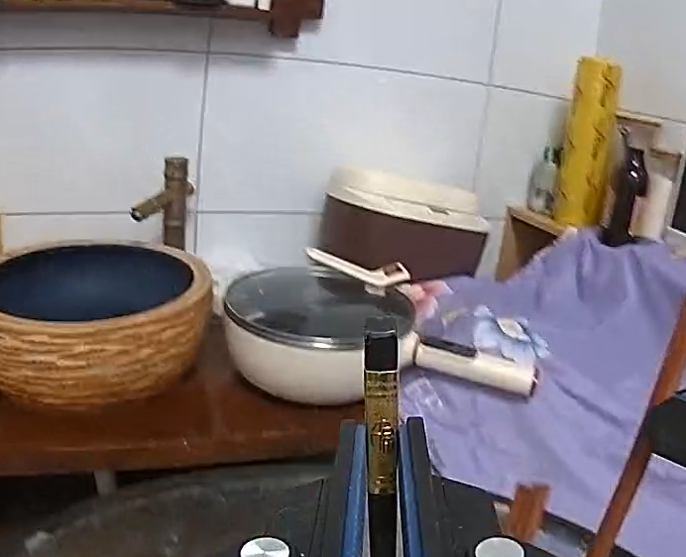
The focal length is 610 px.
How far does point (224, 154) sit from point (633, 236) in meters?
0.79

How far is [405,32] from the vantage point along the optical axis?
3.744ft

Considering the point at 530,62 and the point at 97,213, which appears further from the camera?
the point at 530,62

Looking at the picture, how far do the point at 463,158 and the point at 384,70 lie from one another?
10.48 inches

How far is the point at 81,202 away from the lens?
1038mm

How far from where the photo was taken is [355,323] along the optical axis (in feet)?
2.75

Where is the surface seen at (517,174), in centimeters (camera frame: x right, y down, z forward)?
(39.9, -23.9, 134.2)

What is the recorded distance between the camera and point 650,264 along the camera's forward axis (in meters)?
0.98

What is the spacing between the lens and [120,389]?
742 mm

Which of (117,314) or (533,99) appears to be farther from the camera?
(533,99)

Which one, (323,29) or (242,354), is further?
(323,29)

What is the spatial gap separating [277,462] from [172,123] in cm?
63.0

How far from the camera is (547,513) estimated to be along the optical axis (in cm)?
65.0

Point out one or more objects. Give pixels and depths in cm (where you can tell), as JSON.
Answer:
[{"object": "lidded white pan", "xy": [317, 342], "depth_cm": 78.5}, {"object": "dark wooden counter", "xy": [68, 439], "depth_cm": 70.0}, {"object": "purple floral cloth", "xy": [596, 368], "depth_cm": 88.8}, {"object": "woven-sided basin", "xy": [86, 320]}]

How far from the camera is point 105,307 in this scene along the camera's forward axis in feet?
3.15

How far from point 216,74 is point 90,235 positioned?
374 millimetres

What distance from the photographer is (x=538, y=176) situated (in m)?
1.32

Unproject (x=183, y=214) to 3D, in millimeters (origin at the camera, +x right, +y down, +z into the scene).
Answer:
(-280, -112, 1042)
